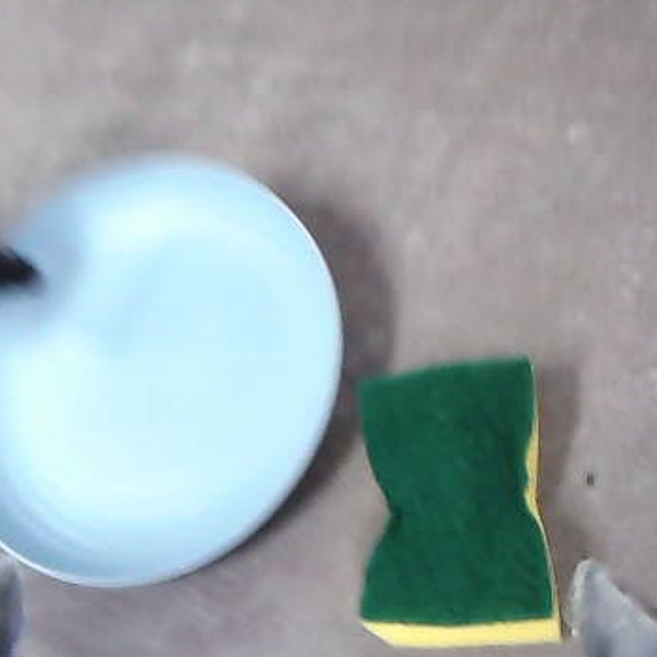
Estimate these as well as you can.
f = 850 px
Along the camera's viewing axis, the plate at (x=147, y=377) is 16.4 inches out.
The image puts the sponge at a depth of 11.9 inches.
Centering the tool tip on the plate calls for a sideways translation of 3.0 inches left.
For the fingers to line up with the sponge, the hand should shift 2.2 inches right.
